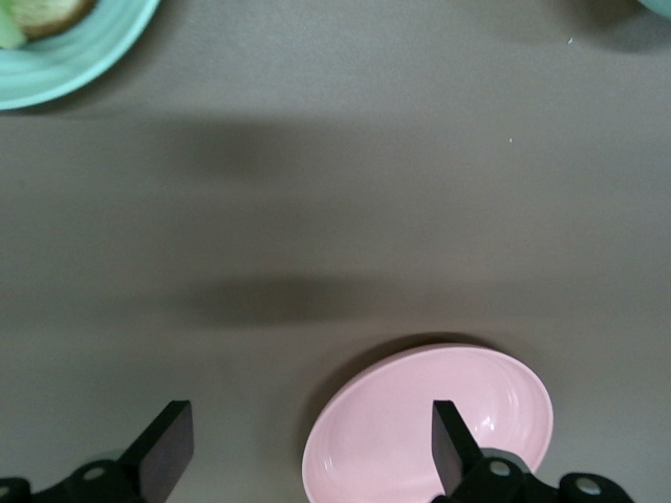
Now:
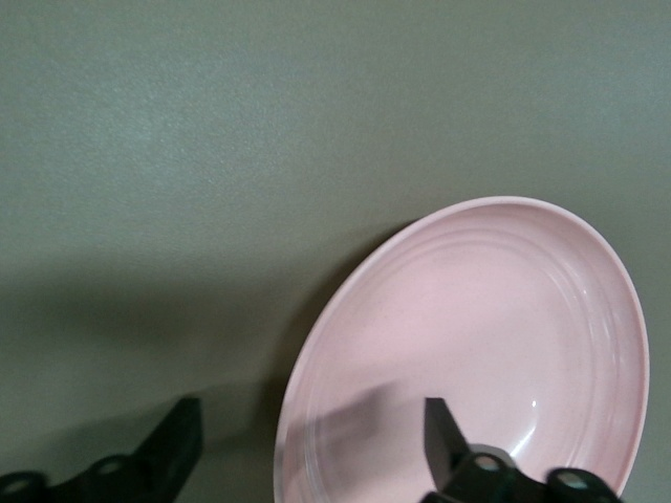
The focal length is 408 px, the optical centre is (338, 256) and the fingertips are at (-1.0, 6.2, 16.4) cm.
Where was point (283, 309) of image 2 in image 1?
[331, 365]
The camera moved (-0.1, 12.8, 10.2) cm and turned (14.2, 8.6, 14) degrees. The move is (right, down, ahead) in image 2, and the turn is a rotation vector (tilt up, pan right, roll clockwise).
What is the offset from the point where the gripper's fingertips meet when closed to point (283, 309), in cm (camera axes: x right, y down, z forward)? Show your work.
Same point in image 1: (331, 365)
Lens distortion: small
Corrected for the turn = (331, 365) rotated by (-14.2, -8.6, -14) degrees = (309, 491)
Disparity in y = 491 − 309 = 182 px
Pixels from centre = 491 − 256 = 235 px
Depth = (focal length × move down − pixels from centre × move ahead) ÷ disparity = (408 × 12.8 − 235 × 10.2) ÷ 182 = (5222.4 − 2397) ÷ 182 = 2825.4 ÷ 182 = 15.5 cm
Right of the camera = (x − centre x) × depth ÷ focal length = (283 − 338) × 15.5 ÷ 408 = -2.1 cm
Down from the camera = (y − centre y) × depth ÷ focal length = (309 − 256) × 15.5 ÷ 408 = 2.0 cm
From the fingertips = (right, down, depth) − fingertips = (-2.1, 2.0, 15.5) − (-1.0, 6.2, 16.4) = (-1.1, -4.2, -0.9) cm
Would closing now pinch that exact spot? no
